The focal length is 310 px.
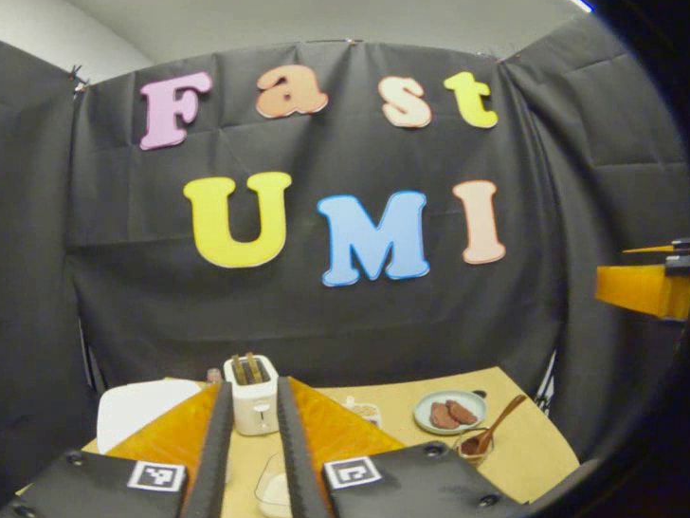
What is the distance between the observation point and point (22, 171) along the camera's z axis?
533 mm

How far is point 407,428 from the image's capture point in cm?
68.7

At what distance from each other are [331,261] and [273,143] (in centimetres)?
47.9

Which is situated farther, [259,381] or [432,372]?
[432,372]

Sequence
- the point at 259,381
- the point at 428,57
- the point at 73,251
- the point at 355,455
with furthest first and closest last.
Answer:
the point at 428,57, the point at 73,251, the point at 259,381, the point at 355,455

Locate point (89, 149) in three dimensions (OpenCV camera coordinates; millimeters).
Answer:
(-986, -513, 811)

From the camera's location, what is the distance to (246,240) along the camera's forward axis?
0.931 metres

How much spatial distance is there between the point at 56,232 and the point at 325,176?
1.022m

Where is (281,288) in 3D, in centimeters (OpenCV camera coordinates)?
(-20.5, 11.1, 96.3)

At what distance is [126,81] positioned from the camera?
82.9 cm

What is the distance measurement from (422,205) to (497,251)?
308mm

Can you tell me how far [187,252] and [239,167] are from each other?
1.219 feet

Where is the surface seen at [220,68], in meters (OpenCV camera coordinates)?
(-0.414, -0.838, 0.876)

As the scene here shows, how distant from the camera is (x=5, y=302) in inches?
17.92

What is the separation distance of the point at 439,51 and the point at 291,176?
86.7 centimetres

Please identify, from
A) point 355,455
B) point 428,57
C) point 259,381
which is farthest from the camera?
point 428,57

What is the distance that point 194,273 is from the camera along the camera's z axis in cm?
90.8

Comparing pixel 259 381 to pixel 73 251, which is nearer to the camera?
pixel 259 381

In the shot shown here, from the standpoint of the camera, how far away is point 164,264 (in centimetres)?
88.5

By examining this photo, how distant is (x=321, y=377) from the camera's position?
1.034 meters

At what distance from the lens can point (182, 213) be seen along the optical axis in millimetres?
884

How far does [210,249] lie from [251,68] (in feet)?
2.605
